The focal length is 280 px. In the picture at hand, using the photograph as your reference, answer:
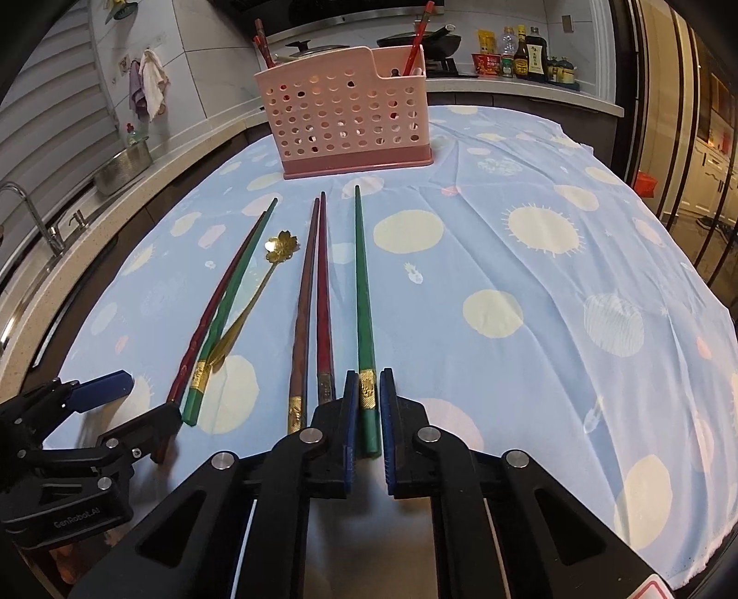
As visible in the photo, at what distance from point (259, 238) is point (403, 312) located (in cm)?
15.3

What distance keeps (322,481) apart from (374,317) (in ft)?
0.328

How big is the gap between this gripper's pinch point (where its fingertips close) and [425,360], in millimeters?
28

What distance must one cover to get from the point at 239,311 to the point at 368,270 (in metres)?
0.090

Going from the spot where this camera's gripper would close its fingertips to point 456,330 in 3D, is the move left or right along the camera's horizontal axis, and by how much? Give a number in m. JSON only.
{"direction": "right", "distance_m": 0.043}

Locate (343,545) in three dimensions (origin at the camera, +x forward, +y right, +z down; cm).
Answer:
(8.2, -1.0, 9.1)

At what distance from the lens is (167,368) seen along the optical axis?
5.99 inches

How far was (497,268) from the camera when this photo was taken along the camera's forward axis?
0.540 ft

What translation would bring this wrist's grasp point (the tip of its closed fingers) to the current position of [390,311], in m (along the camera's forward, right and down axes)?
(0.026, 0.010, -0.036)

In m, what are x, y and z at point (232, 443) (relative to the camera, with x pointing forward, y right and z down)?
(0.116, -0.067, 0.064)

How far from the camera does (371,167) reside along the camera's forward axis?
11.50 inches

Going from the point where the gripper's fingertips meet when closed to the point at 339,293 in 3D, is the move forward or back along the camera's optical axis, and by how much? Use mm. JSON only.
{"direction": "forward", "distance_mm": 42}

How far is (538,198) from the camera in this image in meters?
0.214

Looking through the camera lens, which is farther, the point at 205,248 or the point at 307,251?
the point at 205,248

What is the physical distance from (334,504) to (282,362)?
7.8cm

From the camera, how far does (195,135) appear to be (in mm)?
741

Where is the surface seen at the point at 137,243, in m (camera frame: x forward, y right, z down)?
(0.422, -0.470, -0.133)

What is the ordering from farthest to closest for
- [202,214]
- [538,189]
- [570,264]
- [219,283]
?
[202,214], [538,189], [219,283], [570,264]

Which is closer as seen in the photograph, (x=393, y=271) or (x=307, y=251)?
(x=393, y=271)

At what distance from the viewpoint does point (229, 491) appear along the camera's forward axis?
55mm

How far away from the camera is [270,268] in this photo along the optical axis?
0.200 meters

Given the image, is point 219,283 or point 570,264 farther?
point 219,283

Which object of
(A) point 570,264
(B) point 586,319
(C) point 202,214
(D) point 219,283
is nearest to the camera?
(B) point 586,319

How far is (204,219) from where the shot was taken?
0.970 feet

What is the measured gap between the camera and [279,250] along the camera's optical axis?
0.671ft

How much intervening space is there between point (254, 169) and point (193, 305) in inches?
11.52

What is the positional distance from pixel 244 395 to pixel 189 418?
0.036m
